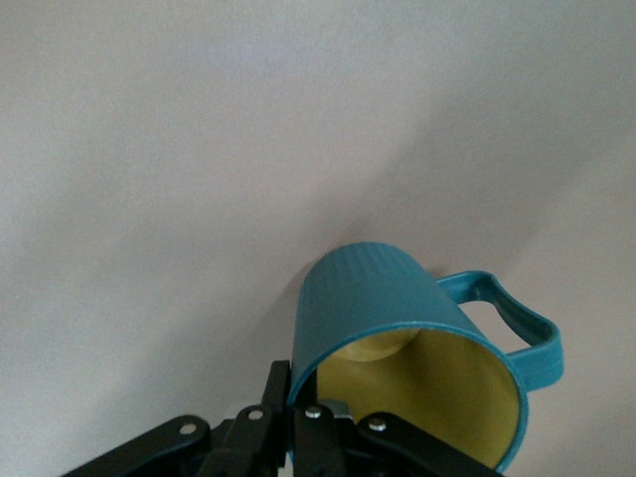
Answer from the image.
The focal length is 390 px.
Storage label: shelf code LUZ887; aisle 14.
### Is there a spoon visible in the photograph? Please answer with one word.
No

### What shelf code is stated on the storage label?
The stated shelf code is LUZ887.

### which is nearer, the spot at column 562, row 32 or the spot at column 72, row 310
spot at column 562, row 32

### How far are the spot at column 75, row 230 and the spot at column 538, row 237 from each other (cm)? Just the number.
29.1

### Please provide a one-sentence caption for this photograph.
A black gripper is positioned at the rim of a blue mug with a yellow interior against a plain pale surface.

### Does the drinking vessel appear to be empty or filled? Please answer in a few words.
It appears empty.

